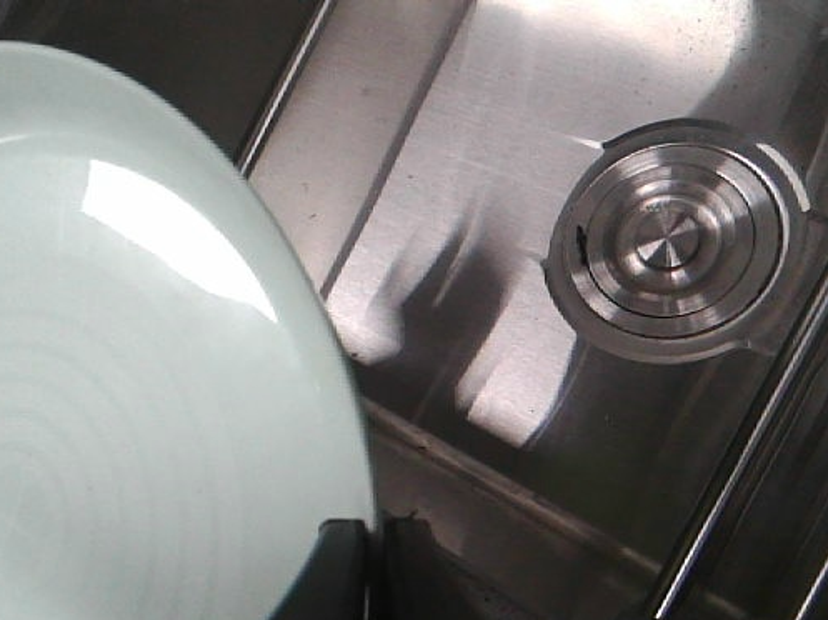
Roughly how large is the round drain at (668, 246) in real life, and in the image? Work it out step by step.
Actual size ~ 13.2 cm
Edge pixels: (618, 352), (722, 132)
Size in the image = sqrt((722 - 618)**2 + (352 - 132)**2) = 243 px
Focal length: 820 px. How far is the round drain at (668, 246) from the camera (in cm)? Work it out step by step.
Distance = focal length * actual size / size in the image = 820 * 13.2 / 243 = 44.5 cm
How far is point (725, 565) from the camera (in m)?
0.413
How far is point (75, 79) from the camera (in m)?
0.162
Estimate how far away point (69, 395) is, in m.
0.175
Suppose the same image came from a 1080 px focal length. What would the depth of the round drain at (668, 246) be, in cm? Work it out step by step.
Distance = focal length * actual size / size in the image = 1080 * 13.2 / 243 = 58.7 cm
